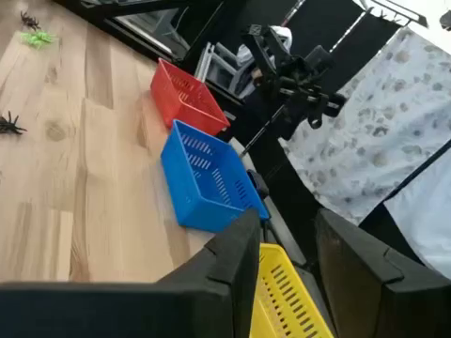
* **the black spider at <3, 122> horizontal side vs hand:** Left
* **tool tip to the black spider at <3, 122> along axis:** 8 in
